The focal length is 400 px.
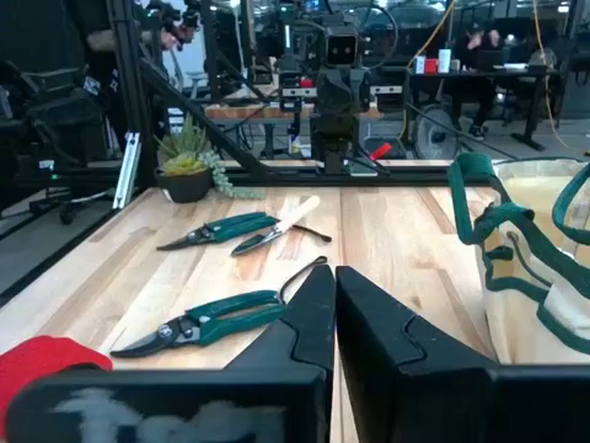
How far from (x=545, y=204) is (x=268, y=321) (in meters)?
0.267

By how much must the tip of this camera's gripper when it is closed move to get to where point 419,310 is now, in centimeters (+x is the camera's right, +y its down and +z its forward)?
(11.3, 7.2, 29.4)

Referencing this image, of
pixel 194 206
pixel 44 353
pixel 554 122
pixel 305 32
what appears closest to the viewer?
pixel 44 353

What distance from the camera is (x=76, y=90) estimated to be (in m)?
0.898

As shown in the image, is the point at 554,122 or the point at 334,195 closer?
the point at 334,195

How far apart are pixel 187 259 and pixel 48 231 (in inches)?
101.39

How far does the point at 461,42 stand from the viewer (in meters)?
3.538

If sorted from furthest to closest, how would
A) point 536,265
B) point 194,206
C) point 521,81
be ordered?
point 521,81 → point 194,206 → point 536,265

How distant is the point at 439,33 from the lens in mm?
3719

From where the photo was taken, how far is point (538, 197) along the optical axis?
34.0 cm

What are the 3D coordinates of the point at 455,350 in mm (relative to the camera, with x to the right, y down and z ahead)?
(25, 20, 62)

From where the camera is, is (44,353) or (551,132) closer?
(44,353)

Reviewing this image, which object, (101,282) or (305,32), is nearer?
(101,282)

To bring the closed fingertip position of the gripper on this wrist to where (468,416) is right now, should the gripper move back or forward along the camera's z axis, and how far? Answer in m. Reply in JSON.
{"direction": "back", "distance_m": 0.070}

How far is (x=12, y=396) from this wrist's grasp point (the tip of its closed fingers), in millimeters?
269

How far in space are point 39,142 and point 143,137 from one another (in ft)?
0.709

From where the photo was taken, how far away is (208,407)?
3.7 centimetres

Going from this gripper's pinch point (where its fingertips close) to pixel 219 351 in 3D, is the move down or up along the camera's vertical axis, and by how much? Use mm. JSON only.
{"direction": "down", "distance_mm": 99}

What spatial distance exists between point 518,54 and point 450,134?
1410 mm

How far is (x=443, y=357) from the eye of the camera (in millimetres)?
60

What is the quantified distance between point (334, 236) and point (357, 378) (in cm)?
48.2

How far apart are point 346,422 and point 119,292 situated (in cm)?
29.4

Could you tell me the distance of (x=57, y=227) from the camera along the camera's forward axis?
2.716m

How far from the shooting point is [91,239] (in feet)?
1.899

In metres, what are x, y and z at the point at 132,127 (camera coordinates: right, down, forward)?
(-0.298, -0.172, 0.736)

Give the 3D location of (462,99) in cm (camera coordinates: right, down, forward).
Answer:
(154.8, -112.9, 364.4)

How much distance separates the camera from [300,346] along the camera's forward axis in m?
0.064
